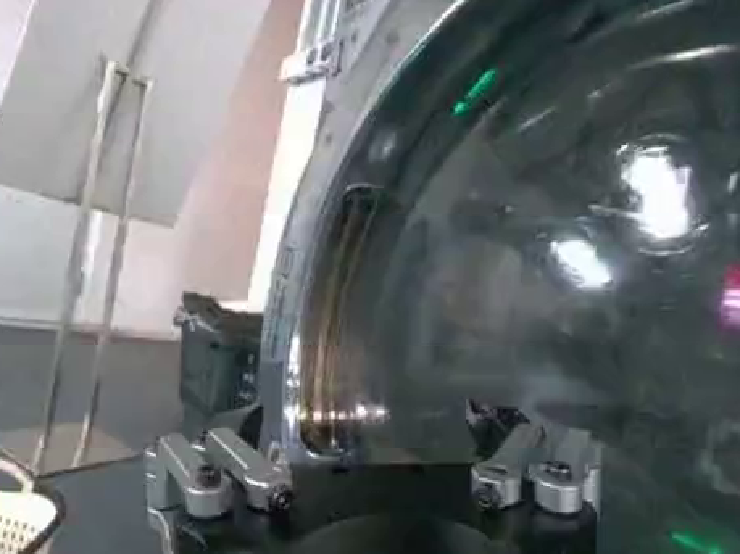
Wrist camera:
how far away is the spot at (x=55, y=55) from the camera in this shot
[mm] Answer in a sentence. In this image, the depth of the spot at (x=55, y=55) is roughly 1258 millimetres.
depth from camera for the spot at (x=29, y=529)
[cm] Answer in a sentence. From where the picture was taken, the spot at (x=29, y=529) is about 66.8 centimetres away.
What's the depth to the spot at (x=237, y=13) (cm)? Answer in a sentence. From the viewpoint of this photo, the spot at (x=237, y=13) is 171.1 centimetres away.
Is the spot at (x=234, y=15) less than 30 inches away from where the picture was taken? No
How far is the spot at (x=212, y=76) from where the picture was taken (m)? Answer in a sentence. From the lens, the spot at (x=212, y=76) is about 1.721 metres away.
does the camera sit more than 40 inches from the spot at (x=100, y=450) Yes
